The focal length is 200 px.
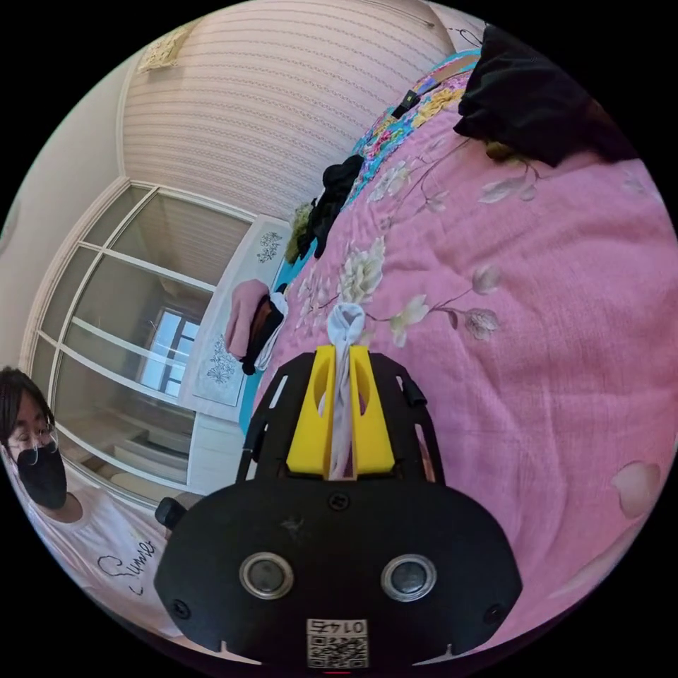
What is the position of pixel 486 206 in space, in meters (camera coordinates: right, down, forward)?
(0.125, -0.117, 0.114)

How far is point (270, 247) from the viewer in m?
1.418

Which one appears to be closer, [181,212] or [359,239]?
[359,239]

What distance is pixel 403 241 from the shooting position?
0.687 ft

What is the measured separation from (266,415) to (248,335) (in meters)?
0.645

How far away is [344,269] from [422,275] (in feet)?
0.686

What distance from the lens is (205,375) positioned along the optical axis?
1.050 m

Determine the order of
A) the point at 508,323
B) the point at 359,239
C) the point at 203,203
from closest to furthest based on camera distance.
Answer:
1. the point at 508,323
2. the point at 359,239
3. the point at 203,203

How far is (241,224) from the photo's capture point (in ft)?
5.128

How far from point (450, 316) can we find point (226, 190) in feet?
6.651

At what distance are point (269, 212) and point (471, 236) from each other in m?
1.891

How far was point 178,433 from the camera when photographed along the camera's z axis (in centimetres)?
227.9

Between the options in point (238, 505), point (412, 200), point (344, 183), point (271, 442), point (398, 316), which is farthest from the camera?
point (344, 183)

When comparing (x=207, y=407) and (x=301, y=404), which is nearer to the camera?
(x=301, y=404)

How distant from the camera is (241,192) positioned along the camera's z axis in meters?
1.274

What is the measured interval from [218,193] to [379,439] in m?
2.127

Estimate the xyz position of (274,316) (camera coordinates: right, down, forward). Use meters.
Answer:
(-0.230, -0.103, 0.678)

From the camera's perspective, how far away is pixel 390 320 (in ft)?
0.622

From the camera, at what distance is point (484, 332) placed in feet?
0.326

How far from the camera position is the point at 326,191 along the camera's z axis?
1.960 ft

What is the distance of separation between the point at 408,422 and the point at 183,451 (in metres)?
3.518

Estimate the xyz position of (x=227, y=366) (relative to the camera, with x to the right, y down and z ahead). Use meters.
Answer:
(-0.699, 0.135, 1.116)

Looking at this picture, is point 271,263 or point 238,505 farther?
point 271,263
